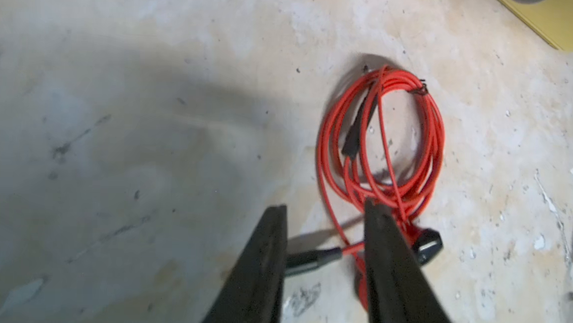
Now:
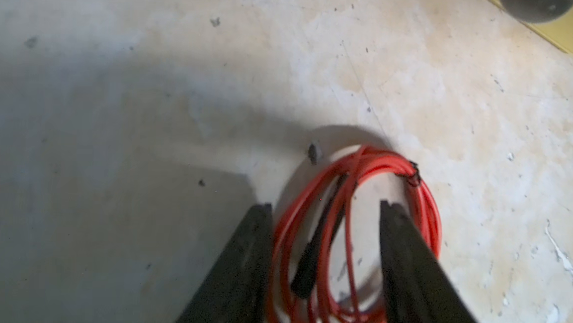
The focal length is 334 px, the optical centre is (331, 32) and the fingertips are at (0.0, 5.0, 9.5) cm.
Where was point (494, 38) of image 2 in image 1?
[497, 24]
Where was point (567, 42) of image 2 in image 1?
[554, 35]
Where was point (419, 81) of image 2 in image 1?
[440, 41]
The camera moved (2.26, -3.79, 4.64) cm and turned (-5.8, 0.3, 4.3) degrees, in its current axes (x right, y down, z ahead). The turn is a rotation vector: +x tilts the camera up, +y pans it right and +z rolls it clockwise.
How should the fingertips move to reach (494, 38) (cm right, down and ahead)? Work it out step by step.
In image 1: (497, 24)
Lens distortion: small
Without the rotation = (497, 24) rotated by (5.8, -0.3, -4.3) degrees = (494, -22)
Shift in y = -22 − 38 = -60 px
Pixels from centre = -22 − 32 = -54 px
Depth = (focal length × move down − pixels from centre × move ahead) ÷ shift = (334 × (-3.79) − (-54) × 4.64) ÷ (-60) = (-1265.86 − (-250.56)) ÷ (-60) = -1015.3 ÷ (-60) = 16.9 cm
Right of the camera = (x − centre x) × depth ÷ focal length = (494 − 331) × 16.9 ÷ 334 = 8.2 cm
Down from the camera = (y − centre y) × depth ÷ focal length = (38 − 32) × 16.9 ÷ 334 = 0.3 cm
From the fingertips = (right, down, depth) − fingertips = (8.2, 0.3, 16.9) − (0.0, 5.0, 9.5) = (8.2, -4.7, 7.4) cm
If I closed now, would that point be between the fingertips? no
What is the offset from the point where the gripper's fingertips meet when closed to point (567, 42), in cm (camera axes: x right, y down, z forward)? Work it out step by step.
In image 1: (554, 35)
Lens distortion: small
Without the rotation = (554, 35) rotated by (5.8, -0.3, -4.3) degrees = (551, -16)
Shift in y = -16 − 42 = -58 px
Pixels from centre = -16 − 32 = -48 px
Depth = (focal length × move down − pixels from centre × move ahead) ÷ shift = (334 × (-3.79) − (-48) × 4.64) ÷ (-58) = (-1265.86 − (-222.72)) ÷ (-58) = -1043.14 ÷ (-58) = 18.0 cm
Right of the camera = (x − centre x) × depth ÷ focal length = (567 − 331) × 18.0 ÷ 334 = 12.7 cm
Down from the camera = (y − centre y) × depth ÷ focal length = (42 − 32) × 18.0 ÷ 334 = 0.5 cm
From the fingertips = (right, down, depth) − fingertips = (12.7, 0.5, 18.0) − (0.0, 5.0, 9.5) = (12.7, -4.5, 8.5) cm
If I closed now, would that point be between the fingertips? no
